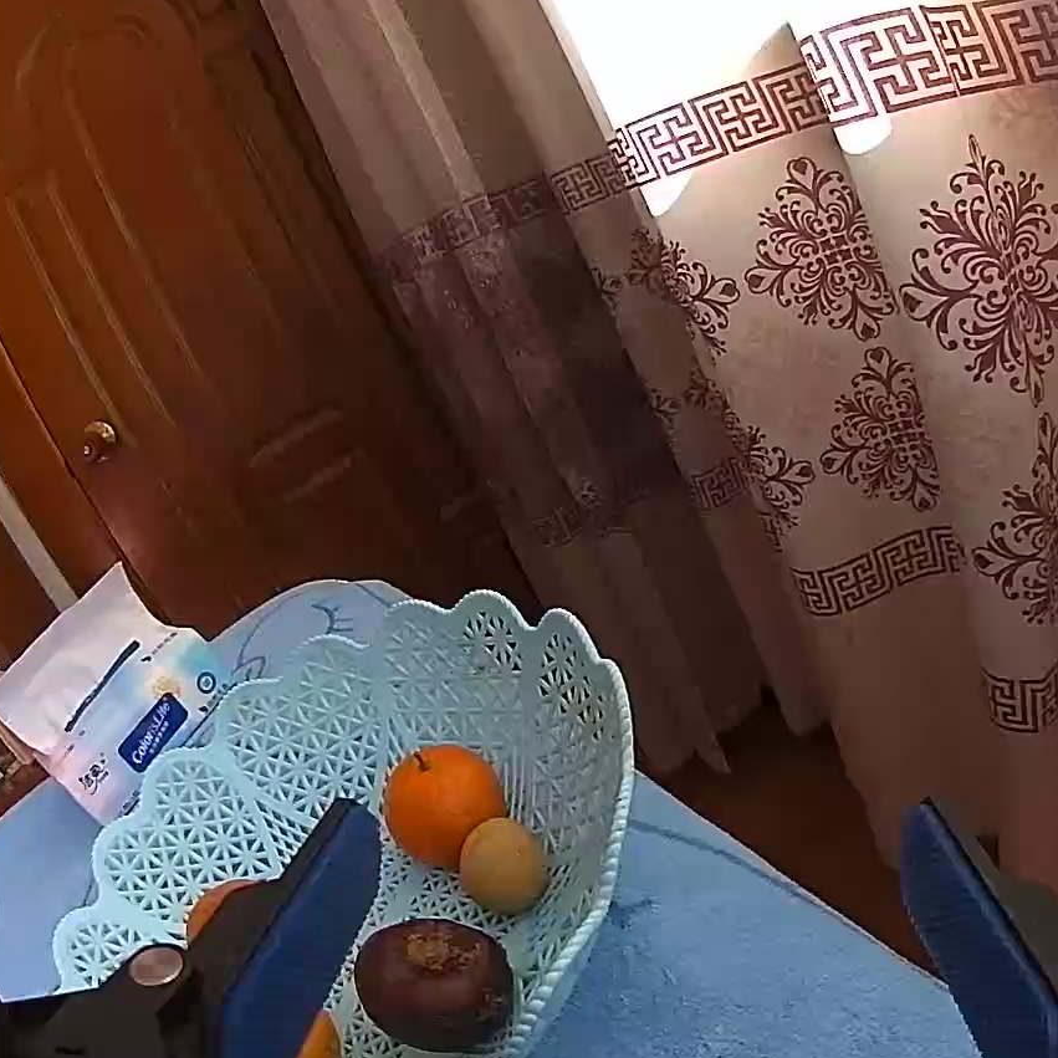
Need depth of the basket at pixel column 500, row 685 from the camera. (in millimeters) Depth: 258 mm.
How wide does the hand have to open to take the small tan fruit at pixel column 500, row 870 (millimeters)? Looks like 27 mm.
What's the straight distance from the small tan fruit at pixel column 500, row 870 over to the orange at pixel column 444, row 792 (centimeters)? Somewhere around 3 cm.
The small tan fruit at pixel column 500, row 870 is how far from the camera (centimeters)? 20 cm or so.
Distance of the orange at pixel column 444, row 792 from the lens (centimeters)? About 22 cm from the camera.
